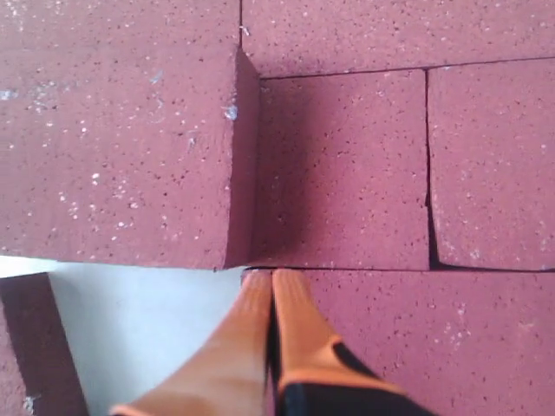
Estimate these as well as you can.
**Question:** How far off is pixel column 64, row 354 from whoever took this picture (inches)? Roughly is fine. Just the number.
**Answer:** 13

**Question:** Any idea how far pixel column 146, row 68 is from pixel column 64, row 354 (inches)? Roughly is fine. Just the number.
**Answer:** 9

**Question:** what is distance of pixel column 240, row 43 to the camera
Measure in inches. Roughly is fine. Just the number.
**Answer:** 11

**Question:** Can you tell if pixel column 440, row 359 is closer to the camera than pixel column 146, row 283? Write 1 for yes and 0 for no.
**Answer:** 1

